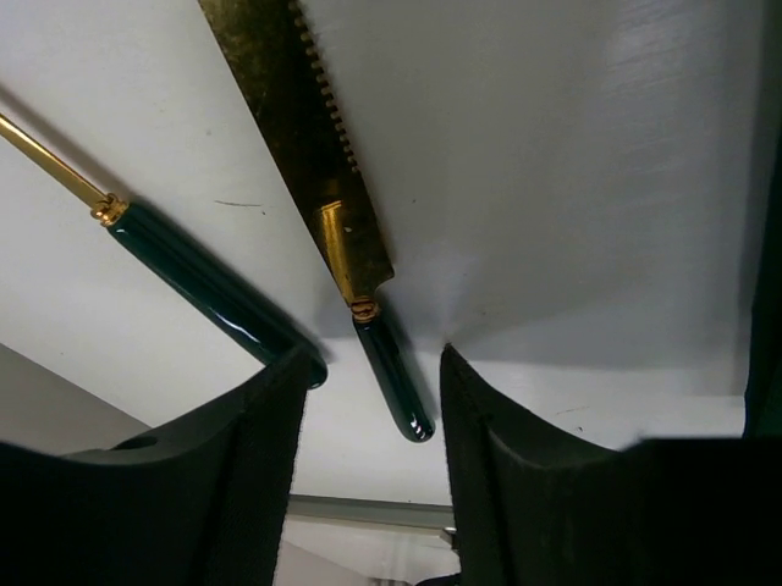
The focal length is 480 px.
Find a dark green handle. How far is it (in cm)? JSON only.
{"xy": [257, 324], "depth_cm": 14.2}
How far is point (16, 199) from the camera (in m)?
0.127
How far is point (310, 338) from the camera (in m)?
0.158
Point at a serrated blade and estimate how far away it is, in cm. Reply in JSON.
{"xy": [264, 39], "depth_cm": 7.8}
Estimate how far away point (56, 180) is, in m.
0.111
